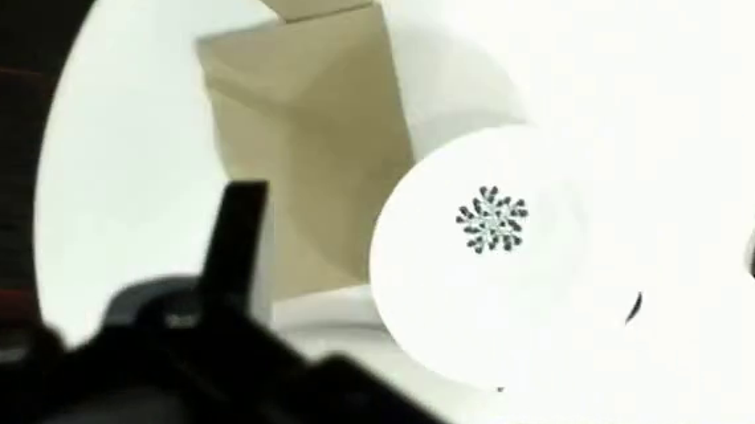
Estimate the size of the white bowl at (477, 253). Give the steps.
True size: about 13.9 cm
Opposite edges: (478, 133), (478, 384)
Size in pixels = 384 - 133 = 251 px
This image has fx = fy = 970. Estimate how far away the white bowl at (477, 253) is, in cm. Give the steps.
Depth = focal length * true size / size in pixels = 970 * 13.9 / 251 = 53.7 cm
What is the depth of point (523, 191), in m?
0.564
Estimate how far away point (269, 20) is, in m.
0.539
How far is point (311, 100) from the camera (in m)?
0.545
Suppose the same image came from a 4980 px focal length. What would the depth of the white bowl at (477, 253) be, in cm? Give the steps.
Depth = focal length * true size / size in pixels = 4980 * 13.9 / 251 = 275.8 cm
